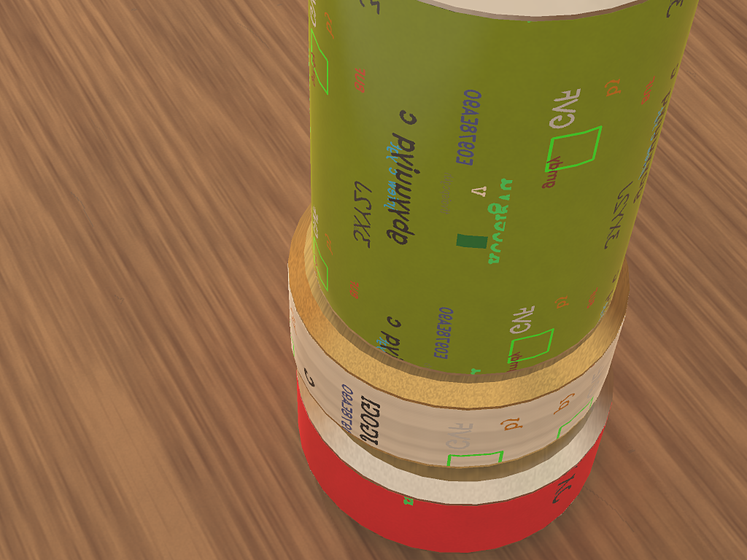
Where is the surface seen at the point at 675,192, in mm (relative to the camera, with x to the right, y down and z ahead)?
(102, -29, 419)

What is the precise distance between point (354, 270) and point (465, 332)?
2.8 centimetres

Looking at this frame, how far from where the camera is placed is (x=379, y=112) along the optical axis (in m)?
0.227

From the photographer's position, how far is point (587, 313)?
27.8cm

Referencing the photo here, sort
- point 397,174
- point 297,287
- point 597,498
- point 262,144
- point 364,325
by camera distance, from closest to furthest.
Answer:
1. point 397,174
2. point 364,325
3. point 297,287
4. point 597,498
5. point 262,144

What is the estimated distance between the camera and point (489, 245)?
0.801ft

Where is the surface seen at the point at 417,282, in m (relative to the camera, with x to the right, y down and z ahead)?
(0.009, 0.001, 0.258)

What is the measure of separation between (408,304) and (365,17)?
0.072 meters

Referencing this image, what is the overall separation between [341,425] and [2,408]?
109mm

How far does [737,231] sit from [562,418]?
5.46 inches

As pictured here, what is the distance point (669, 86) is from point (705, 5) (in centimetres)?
26.6

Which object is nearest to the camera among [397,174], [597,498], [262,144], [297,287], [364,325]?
[397,174]

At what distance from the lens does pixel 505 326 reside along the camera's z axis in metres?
0.265

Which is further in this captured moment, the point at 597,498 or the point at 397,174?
the point at 597,498

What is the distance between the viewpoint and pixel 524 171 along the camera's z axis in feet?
0.749

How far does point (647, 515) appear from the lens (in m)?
0.342

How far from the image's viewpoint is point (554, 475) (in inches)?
12.30

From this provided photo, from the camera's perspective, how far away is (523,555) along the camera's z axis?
1.094 feet

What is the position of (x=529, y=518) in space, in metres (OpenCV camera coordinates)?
(0.040, 0.062, 0.322)

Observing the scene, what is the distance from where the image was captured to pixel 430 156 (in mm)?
229

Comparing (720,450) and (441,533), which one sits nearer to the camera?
(441,533)

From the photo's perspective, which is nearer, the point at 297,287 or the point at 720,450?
the point at 297,287
